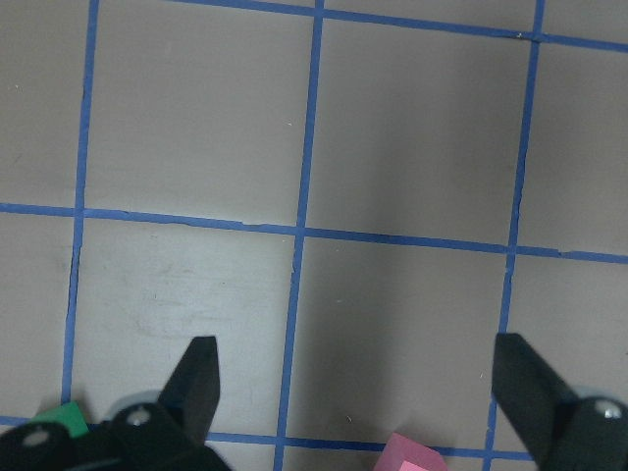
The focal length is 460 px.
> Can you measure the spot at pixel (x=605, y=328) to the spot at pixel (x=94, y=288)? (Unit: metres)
roughly 0.575 meters
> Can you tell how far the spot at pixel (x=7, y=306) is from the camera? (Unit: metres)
roughly 0.494 meters
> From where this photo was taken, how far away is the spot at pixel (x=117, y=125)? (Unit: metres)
roughly 0.490 meters
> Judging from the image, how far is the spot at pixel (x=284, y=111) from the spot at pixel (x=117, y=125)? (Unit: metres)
roughly 0.179 meters
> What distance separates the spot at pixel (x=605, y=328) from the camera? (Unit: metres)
roughly 0.525 meters
